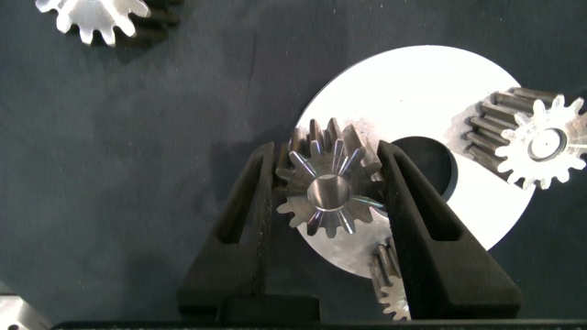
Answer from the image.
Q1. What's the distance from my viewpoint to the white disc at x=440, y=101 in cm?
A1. I'd estimate 13.9 centimeters.

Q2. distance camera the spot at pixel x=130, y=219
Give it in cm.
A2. It's about 18.1 centimeters away.

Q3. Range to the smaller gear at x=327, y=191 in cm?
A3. I'd say 10.8 centimeters.

